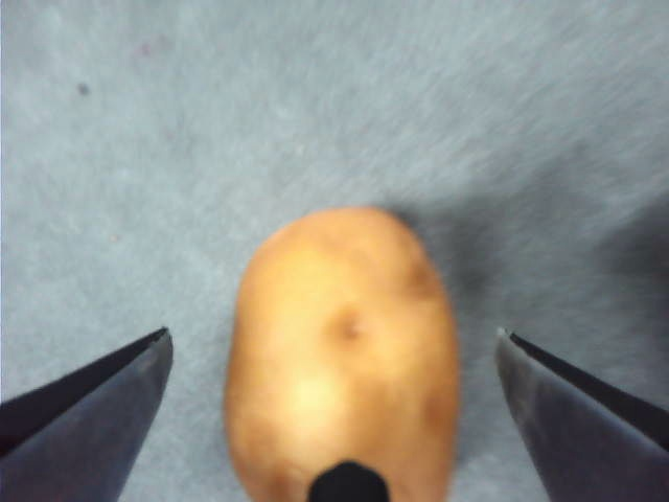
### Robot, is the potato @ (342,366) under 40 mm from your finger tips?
Yes.

